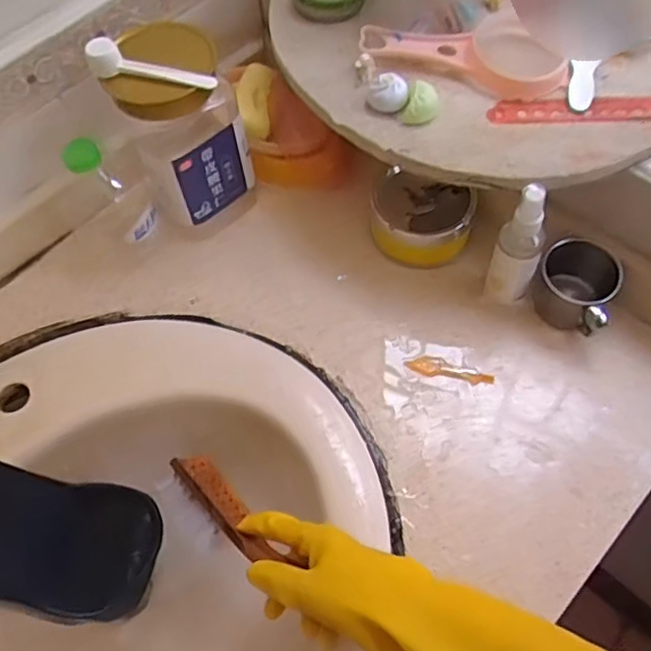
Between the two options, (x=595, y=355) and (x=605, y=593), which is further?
(x=605, y=593)

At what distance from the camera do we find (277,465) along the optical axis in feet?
1.778

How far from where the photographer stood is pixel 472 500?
51.8cm

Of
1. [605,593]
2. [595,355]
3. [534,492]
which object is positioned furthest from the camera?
[605,593]

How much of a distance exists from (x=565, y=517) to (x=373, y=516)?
0.155m

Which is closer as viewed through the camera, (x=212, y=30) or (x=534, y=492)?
(x=534, y=492)

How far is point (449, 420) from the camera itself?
552 millimetres

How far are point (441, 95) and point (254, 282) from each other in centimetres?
24.7

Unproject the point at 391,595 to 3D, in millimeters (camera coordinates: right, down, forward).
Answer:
(39, 159, 368)

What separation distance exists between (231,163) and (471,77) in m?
0.232

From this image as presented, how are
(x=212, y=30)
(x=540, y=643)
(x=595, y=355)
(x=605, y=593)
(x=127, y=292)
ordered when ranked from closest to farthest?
1. (x=540, y=643)
2. (x=595, y=355)
3. (x=127, y=292)
4. (x=212, y=30)
5. (x=605, y=593)

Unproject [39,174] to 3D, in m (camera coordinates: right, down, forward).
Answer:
(-0.276, -0.146, 0.620)

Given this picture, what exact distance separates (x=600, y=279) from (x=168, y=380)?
40.9cm

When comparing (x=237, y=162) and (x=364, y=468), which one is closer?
(x=364, y=468)

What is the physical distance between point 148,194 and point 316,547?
0.393 m

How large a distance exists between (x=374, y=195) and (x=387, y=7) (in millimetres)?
168

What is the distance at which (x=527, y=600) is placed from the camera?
479mm

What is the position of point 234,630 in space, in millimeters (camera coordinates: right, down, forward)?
(-80, 268, 552)

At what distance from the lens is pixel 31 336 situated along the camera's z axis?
2.036ft

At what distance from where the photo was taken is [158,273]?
640 millimetres

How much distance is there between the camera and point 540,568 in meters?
0.488

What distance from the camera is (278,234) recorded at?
2.155ft

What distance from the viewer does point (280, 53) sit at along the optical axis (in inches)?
23.22
